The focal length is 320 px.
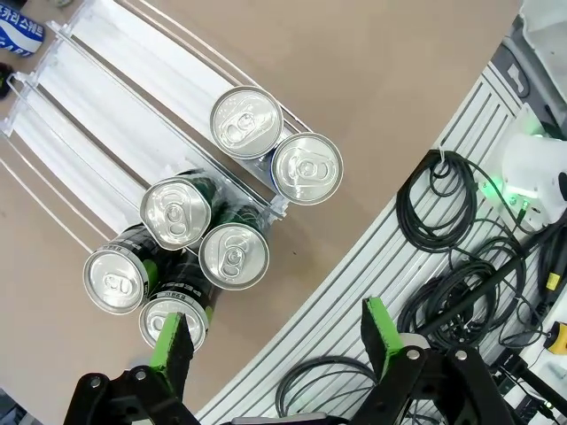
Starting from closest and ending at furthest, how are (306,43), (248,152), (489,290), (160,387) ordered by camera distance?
(160,387) → (248,152) → (306,43) → (489,290)

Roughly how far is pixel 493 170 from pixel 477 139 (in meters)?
0.068

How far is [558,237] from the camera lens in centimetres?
56.3

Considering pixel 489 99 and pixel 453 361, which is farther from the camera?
pixel 489 99

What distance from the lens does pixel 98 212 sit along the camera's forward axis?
1.122 ft

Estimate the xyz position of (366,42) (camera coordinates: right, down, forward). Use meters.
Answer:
(0.103, -0.210, 0.342)

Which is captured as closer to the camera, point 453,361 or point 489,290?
point 453,361

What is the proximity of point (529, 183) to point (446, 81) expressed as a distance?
0.282 meters

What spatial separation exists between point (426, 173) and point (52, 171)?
574mm

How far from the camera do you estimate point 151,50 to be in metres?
0.317

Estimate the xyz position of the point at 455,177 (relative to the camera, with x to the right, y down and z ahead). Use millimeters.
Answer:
(321, -70, 529)

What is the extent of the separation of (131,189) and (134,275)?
0.514ft

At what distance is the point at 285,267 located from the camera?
381mm

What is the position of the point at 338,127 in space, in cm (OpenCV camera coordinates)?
(6.7, -10.1, 35.8)

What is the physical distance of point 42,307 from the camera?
0.364 metres

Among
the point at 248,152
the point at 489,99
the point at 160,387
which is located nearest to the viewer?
the point at 160,387

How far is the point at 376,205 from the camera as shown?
1.240ft

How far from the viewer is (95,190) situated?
1.108ft

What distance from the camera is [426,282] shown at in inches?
22.21

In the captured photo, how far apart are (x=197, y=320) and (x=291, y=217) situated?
0.179m

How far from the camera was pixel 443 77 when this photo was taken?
0.356 m

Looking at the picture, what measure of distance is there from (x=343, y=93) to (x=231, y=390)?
0.563m

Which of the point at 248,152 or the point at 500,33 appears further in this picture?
the point at 500,33
